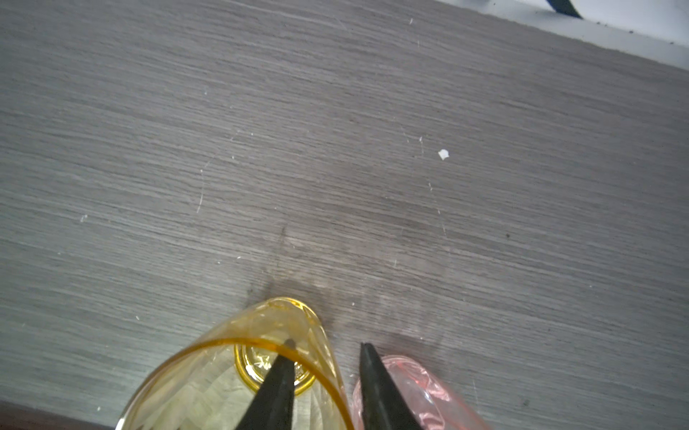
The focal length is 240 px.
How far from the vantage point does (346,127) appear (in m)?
0.178

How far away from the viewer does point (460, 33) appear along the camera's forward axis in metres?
0.183

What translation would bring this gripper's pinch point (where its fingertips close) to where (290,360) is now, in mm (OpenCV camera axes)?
(-12, -5, -13)

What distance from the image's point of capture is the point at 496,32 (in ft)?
0.604

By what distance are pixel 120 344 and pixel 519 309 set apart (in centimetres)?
28.6

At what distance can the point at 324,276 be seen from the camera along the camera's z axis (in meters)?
0.173

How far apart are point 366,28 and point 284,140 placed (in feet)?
0.333

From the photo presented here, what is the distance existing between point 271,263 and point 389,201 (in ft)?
0.313

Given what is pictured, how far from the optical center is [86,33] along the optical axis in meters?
0.176

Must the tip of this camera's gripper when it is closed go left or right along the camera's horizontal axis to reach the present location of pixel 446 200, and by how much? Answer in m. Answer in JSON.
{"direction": "right", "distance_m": 0.087}

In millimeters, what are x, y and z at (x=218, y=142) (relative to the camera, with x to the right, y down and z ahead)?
(-81, -51, 175)

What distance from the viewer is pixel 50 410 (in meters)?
0.166

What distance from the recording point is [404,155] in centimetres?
17.8

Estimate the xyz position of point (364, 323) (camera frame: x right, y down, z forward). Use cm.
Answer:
(2.4, 7.2, 17.2)

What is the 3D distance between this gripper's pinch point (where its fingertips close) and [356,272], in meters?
0.083

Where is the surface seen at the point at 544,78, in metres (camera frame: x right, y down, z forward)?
(0.164, -0.099, 0.184)

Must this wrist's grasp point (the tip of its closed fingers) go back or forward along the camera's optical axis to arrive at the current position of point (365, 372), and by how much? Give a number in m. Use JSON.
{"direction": "back", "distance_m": 0.018}

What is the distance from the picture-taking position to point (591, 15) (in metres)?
0.203

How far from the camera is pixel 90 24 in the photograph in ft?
0.579

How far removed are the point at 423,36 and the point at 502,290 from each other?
0.615ft

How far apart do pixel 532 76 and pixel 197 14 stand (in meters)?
0.256

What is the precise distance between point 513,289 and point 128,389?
282mm
